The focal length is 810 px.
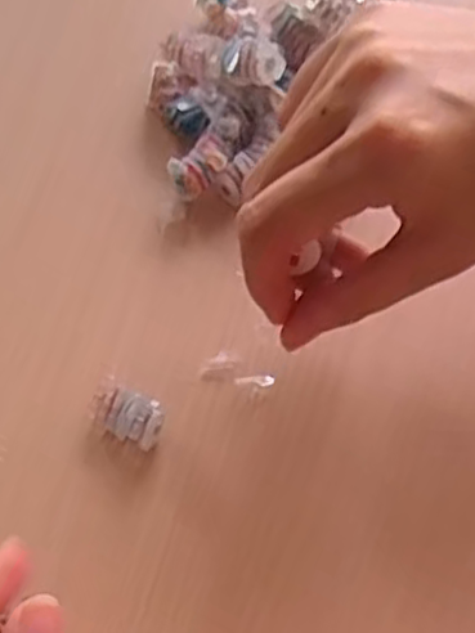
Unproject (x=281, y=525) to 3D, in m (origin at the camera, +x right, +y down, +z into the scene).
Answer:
(0.016, 0.075, 0.286)

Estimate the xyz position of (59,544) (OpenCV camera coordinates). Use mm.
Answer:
(-65, 82, 284)

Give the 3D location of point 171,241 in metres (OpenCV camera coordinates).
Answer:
(-0.027, -0.028, 0.337)

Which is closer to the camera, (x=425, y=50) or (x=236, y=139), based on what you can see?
(x=425, y=50)

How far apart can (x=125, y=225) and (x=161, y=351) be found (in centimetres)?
5.8

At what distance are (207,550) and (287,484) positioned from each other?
0.038 metres

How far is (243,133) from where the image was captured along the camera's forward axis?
34.4cm

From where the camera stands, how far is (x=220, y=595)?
27.7 cm

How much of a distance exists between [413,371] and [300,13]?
5.97 inches

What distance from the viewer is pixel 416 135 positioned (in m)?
0.233

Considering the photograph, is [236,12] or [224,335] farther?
[236,12]

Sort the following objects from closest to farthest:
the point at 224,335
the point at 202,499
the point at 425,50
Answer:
the point at 425,50
the point at 202,499
the point at 224,335

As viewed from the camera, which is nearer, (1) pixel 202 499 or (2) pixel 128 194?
(1) pixel 202 499

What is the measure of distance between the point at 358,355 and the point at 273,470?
53 millimetres

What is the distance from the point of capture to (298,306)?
28.4 centimetres

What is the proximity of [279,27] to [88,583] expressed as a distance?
0.776 feet

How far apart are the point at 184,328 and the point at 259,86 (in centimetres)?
10.0

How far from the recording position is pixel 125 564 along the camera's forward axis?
0.280 meters

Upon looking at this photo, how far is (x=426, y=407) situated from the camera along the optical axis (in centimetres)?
30.7

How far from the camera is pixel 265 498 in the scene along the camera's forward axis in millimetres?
289

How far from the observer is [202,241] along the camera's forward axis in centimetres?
33.7

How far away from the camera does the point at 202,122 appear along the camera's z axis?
35.4 centimetres

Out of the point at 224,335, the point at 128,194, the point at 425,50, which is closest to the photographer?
the point at 425,50
